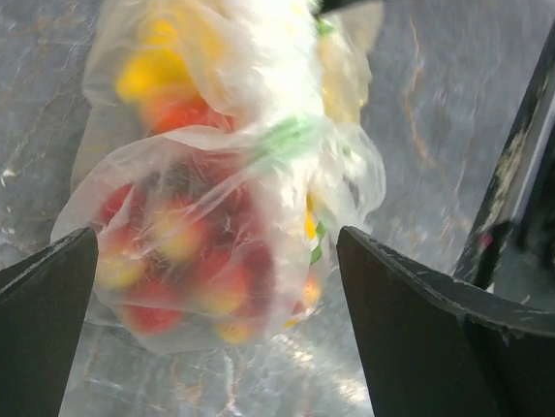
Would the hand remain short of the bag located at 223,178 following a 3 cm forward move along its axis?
Yes
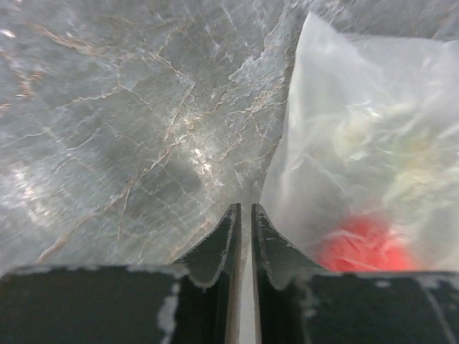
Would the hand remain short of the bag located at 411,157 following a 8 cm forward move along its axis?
No
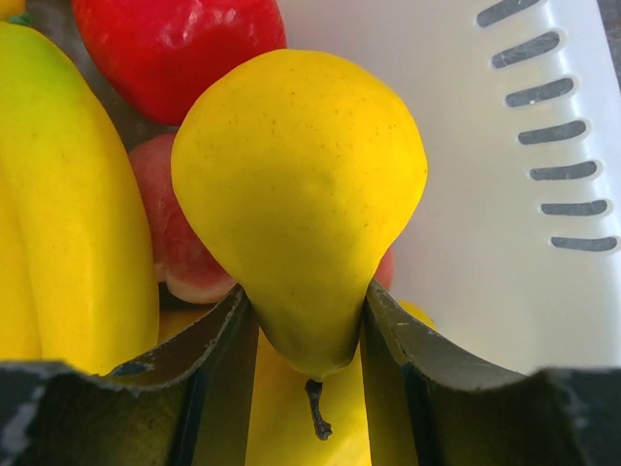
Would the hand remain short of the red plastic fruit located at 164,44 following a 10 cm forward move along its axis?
No
